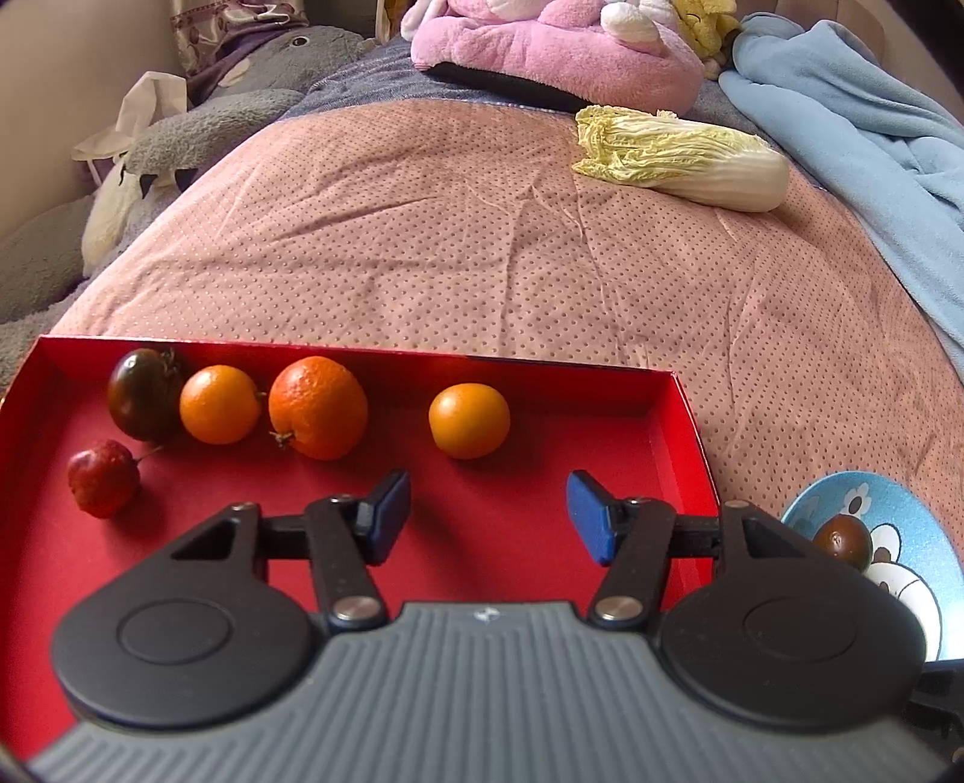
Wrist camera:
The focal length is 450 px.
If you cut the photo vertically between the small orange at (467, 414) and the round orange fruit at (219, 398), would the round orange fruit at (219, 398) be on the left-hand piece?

Yes

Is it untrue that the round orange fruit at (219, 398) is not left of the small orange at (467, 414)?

Yes

